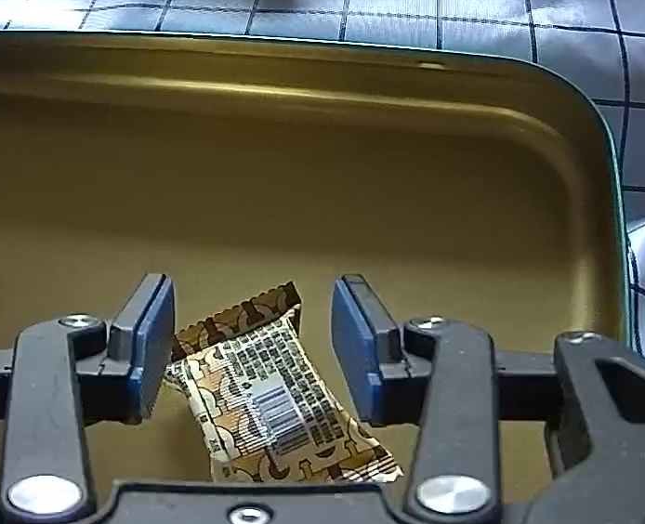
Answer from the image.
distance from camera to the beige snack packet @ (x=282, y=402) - 19.1 centimetres
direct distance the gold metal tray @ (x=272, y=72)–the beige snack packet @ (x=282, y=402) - 12.9 centimetres
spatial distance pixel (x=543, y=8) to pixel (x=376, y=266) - 14.7 centimetres
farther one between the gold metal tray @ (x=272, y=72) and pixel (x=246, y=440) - the gold metal tray @ (x=272, y=72)
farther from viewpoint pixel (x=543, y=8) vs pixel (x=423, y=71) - pixel (x=543, y=8)
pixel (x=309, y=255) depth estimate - 23.8 centimetres
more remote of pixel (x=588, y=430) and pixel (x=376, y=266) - pixel (x=376, y=266)
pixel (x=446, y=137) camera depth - 25.3 centimetres
